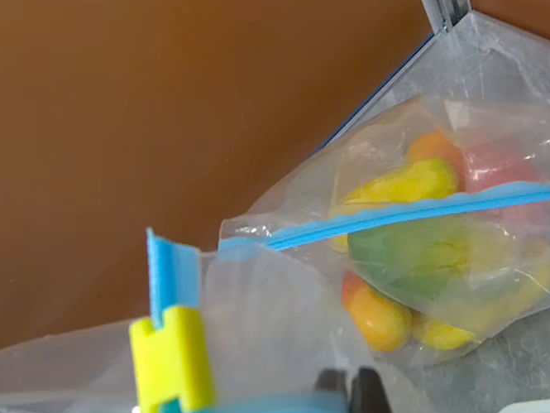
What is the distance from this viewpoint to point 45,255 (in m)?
0.58

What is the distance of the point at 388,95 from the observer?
2.045 feet

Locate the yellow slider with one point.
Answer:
(172, 367)

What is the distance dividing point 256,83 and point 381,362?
29.6cm

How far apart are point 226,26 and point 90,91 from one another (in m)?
0.14

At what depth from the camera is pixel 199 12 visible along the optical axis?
527 mm

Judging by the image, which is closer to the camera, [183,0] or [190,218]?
[183,0]

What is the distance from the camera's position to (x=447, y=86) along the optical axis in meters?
0.59

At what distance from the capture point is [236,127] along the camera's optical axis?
2.028 feet

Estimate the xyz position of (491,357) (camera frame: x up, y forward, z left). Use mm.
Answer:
(-103, 433, -166)

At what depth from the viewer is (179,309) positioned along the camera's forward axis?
0.390 ft

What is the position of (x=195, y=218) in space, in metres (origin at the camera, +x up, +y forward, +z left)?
(-0.006, 0.655, 0.084)

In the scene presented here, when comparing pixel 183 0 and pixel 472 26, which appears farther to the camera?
pixel 472 26

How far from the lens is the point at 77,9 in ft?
1.55

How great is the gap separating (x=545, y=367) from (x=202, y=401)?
0.38 m

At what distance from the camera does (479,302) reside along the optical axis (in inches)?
16.32

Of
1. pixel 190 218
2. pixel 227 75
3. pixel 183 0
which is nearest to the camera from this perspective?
pixel 183 0

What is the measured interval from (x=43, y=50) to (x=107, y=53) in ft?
0.17
